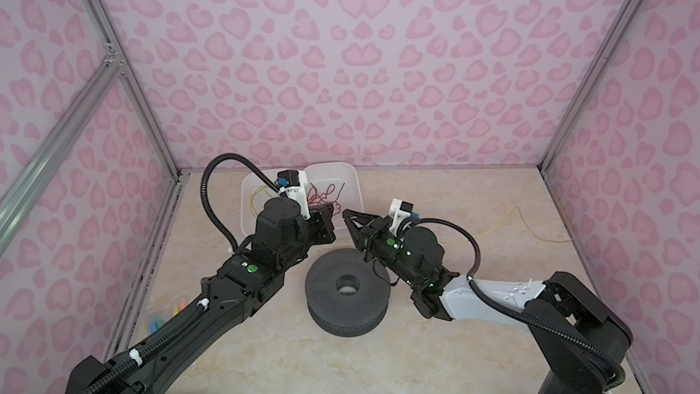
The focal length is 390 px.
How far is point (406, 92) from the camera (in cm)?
106.8
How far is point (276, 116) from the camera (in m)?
1.118
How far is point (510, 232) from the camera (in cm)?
107.8
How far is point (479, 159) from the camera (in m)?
1.251
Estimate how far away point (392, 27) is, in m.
0.941
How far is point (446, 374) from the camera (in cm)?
84.3
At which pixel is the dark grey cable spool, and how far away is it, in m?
(354, 309), 0.863 m
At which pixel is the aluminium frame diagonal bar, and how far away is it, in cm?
(10, 211), 62.8 cm
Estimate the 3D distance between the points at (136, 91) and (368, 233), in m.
0.738
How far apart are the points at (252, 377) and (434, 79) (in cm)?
85.7
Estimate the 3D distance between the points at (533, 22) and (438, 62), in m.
0.230
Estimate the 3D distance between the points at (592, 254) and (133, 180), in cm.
127.1
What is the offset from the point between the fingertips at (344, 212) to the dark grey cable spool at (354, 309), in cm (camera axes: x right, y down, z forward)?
2.2, 21.4, 4.1
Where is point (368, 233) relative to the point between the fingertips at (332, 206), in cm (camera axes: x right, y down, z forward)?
6.8, 5.1, -5.7
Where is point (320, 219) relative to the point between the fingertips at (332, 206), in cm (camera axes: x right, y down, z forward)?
-1.9, 2.2, -10.6
